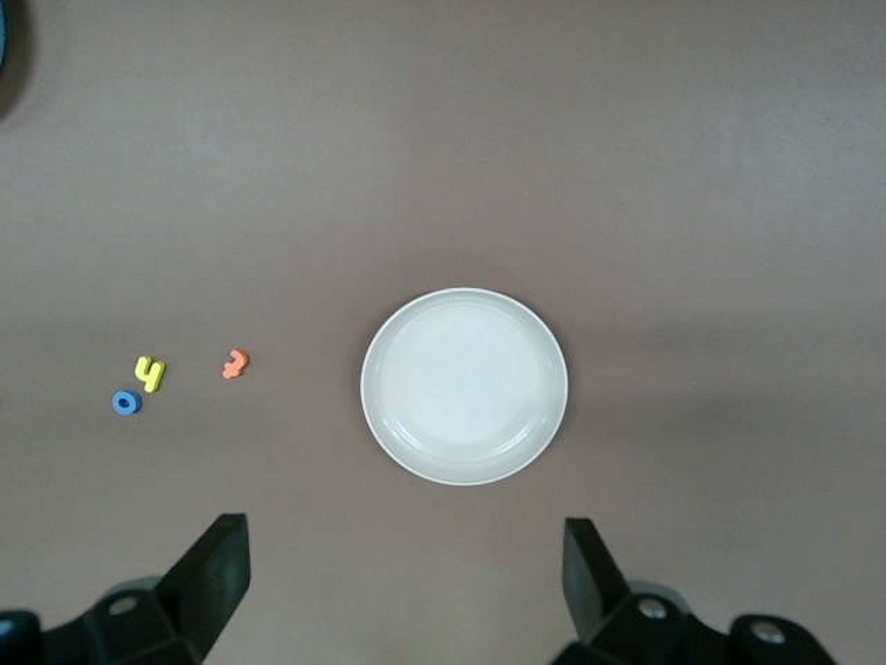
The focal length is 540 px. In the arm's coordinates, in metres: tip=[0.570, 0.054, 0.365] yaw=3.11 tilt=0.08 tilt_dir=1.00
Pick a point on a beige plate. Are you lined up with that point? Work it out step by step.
Beige plate: pixel (463, 384)
Where the gripper would land: (447, 326)
Offset right in the image ≈ 0.016 m
Offset up in the image ≈ -0.059 m
Image right, in the arm's axes = (cos(yaw), sin(yaw)) = (cos(3.11), sin(3.11)) = (-1.000, 0.032)
Image up, in the arm's axes = (-sin(yaw), cos(yaw)) = (-0.032, -1.000)
Move = offset right × image right + offset up × image up = 0.016 × (-1.000, 0.032) + (-0.059) × (-0.032, -1.000) = (-0.014, 0.060) m
Goal = tip + move = (0.570, 0.054) + (-0.014, 0.060) = (0.556, 0.114) m
Distance to move = √((-0.014)² + 0.060²) = 0.062 m
Lined up (within 0.02 m)? 0.062 ≥ 0.02, so no
